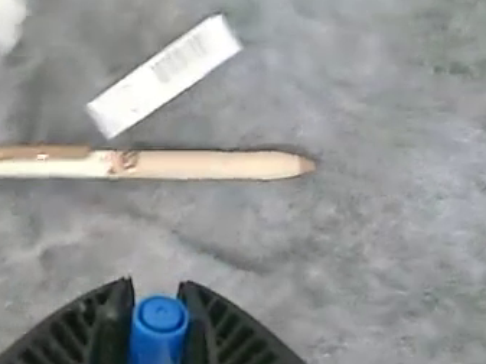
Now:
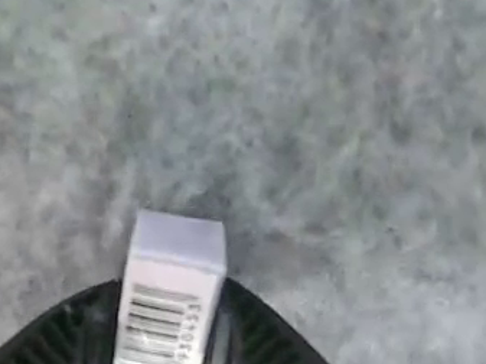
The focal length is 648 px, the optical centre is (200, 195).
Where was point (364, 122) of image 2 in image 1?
[297, 2]
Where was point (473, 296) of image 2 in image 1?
[326, 108]
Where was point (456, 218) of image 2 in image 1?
[327, 63]
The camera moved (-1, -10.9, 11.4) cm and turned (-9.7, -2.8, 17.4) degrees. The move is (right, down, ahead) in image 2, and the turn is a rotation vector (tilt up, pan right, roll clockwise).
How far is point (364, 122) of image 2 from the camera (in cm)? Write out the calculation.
In image 1: (297, 2)
Lens distortion: small
With the camera's turn undone = (297, 2) rotated by (9.7, 2.8, -17.4) degrees = (253, -153)
Parallax in y = -153 - 122 = -275 px
Pixels from centre = -153 - 195 = -348 px
Depth = (focal length × move down - pixels from centre × move ahead) / parallax = (648 × (-10.9) - (-348) × 11.4) / (-275) = (-7063.2 - (-3967.2)) / (-275) = -3096 / (-275) = 11.3 cm
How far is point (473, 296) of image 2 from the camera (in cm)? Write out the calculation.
In image 1: (326, 108)
Lens distortion: small
With the camera's turn undone = (326, 108) rotated by (9.7, 2.8, -17.4) degrees = (314, -48)
Parallax in y = -48 - 296 = -344 px
Pixels from centre = -48 - 195 = -243 px
Depth = (focal length × move down - pixels from centre × move ahead) / parallax = (648 × (-10.9) - (-243) × 11.4) / (-344) = (-7063.2 - (-2770.2)) / (-344) = -4293 / (-344) = 12.5 cm
